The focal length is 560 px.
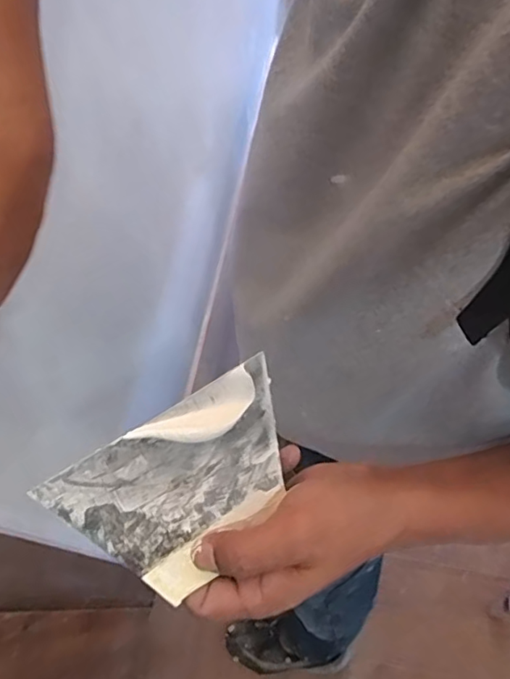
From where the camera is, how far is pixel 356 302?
1.191 ft

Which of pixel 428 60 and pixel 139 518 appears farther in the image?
pixel 139 518

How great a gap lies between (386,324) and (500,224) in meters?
0.105

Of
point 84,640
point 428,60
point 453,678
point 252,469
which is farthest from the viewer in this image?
point 453,678

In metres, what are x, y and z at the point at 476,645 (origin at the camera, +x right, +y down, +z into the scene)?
(0.640, 0.886, 1.628)

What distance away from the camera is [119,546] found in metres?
0.306

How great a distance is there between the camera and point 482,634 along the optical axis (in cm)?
164.9

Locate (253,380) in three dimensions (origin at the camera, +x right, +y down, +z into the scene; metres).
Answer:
(-0.001, 0.024, 0.326)

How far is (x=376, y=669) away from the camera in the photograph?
156.6cm

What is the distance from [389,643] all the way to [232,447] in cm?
158.8

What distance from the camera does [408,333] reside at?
0.337 meters

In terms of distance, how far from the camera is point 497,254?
0.268 metres

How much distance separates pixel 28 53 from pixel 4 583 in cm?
49.1

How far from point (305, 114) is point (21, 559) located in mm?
536

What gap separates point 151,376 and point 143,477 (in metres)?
0.645

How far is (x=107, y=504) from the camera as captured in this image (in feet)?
1.002

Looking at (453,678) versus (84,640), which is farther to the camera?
(453,678)

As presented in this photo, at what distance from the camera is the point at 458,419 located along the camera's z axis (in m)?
0.390

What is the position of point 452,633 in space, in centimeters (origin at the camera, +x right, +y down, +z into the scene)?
(58.0, 86.6, 165.3)

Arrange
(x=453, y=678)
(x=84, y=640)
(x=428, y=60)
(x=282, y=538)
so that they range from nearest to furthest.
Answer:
(x=428, y=60), (x=282, y=538), (x=84, y=640), (x=453, y=678)

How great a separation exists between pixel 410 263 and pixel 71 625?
0.718 metres

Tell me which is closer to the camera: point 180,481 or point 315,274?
point 180,481

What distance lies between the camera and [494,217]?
259 millimetres
